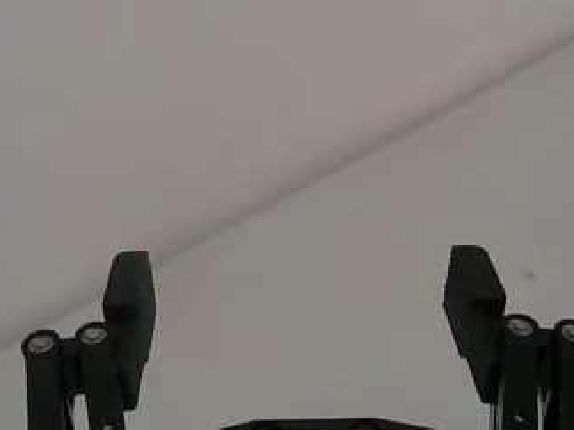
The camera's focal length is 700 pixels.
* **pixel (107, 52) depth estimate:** 33.6 centimetres.
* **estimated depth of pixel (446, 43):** 45.5 centimetres.
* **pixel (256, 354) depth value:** 30.9 centimetres.
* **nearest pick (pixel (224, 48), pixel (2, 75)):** Pixel (2, 75).
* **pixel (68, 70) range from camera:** 32.9 centimetres.
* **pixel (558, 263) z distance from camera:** 33.3 centimetres.
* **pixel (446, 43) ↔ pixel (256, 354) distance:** 25.5 centimetres.
